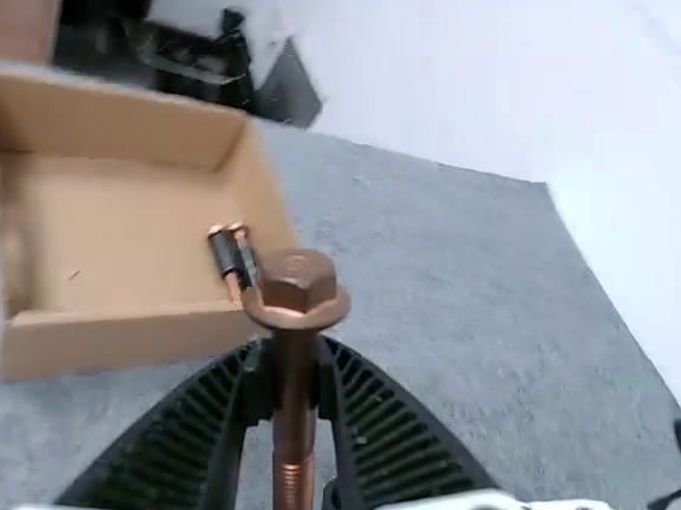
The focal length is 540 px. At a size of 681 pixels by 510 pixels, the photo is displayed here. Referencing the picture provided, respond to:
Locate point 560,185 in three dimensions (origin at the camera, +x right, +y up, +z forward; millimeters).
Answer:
(308, 98, 791)

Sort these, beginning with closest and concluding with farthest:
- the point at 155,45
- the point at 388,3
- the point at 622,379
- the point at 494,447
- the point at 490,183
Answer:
the point at 494,447, the point at 622,379, the point at 490,183, the point at 388,3, the point at 155,45

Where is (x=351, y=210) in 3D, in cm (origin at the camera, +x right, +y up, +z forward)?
(1.2, 4.8, 59.3)

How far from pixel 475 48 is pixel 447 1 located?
0.115 m

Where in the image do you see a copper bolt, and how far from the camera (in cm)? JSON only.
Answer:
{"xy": [292, 387], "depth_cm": 11.9}

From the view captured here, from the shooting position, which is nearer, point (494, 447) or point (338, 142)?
point (494, 447)

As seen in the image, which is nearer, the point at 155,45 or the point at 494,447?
the point at 494,447

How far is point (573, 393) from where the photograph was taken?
0.538 m

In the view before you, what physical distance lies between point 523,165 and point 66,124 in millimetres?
643

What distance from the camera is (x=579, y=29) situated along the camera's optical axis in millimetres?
772

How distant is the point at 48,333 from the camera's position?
1.016 feet

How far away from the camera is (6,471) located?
0.947ft

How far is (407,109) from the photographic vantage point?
3.422 feet

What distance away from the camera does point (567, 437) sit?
49.3 cm

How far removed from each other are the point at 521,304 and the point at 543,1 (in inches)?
18.91

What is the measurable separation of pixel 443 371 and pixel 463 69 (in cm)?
62.4

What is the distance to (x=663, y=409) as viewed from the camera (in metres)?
0.579

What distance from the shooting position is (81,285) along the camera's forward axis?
38.9 centimetres
